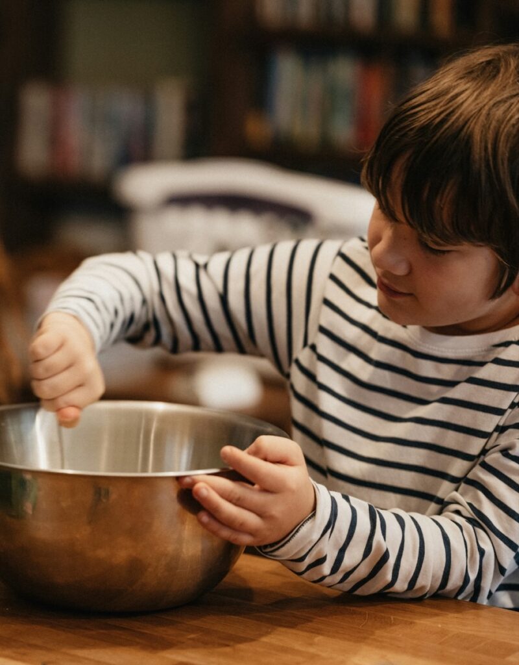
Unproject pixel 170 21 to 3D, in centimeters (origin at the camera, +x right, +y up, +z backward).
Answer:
(-28, 99, -310)

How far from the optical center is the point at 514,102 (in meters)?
0.76

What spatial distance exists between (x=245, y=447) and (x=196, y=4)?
2.54 meters

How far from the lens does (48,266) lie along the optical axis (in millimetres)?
2717

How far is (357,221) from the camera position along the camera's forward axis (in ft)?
7.18

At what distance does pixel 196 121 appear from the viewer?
3021mm

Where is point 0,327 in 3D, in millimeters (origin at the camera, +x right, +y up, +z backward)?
(-402, 8, -1507)

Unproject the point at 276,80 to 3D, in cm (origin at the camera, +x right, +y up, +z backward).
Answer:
(5, 72, -278)

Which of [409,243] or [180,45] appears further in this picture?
[180,45]

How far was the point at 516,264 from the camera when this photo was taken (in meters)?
0.79

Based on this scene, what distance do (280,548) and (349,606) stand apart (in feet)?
0.26

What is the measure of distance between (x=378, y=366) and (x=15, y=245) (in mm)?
2442

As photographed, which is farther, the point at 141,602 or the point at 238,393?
the point at 238,393

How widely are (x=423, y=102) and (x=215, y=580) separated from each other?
16.1 inches

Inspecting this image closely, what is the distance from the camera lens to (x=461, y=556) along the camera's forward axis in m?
0.75

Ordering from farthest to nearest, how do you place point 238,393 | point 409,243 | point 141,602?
point 238,393 → point 409,243 → point 141,602

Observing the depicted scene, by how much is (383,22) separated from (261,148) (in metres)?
0.48

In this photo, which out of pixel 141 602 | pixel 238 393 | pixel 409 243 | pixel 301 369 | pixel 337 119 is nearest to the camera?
pixel 141 602

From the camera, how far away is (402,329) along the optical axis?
934mm

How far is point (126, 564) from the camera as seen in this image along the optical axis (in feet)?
2.06

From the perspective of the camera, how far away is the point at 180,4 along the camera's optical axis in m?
3.08

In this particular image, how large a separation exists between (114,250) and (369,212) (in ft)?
4.15

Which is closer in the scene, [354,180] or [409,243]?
[409,243]
